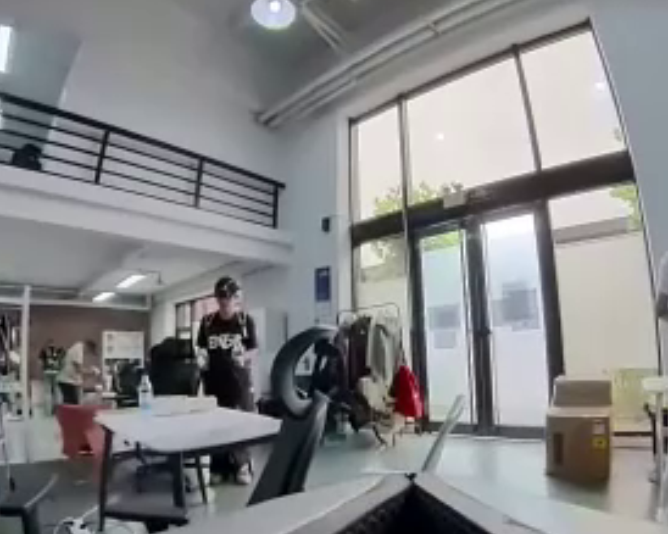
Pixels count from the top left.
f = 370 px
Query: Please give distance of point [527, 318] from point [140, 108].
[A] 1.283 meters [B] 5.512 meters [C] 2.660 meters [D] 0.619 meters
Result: B
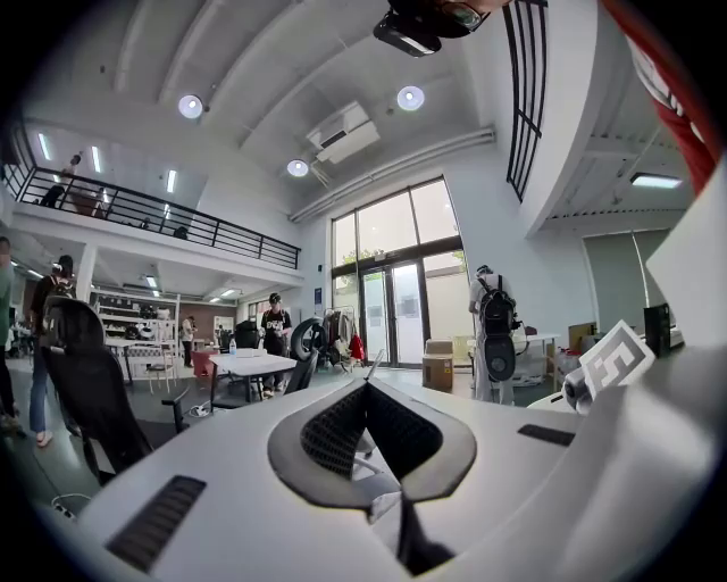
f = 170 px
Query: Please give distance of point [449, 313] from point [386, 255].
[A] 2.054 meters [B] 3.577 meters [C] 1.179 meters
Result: A
